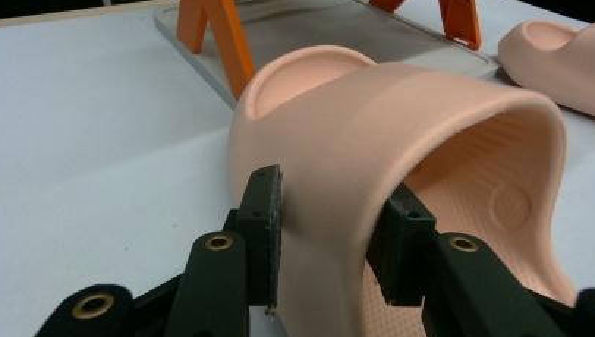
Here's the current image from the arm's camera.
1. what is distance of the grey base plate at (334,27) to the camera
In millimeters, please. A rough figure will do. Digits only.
325
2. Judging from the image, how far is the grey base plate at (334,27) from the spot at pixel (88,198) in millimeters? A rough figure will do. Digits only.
271
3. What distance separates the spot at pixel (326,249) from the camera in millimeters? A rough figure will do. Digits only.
80
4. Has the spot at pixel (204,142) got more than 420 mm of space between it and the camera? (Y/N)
N
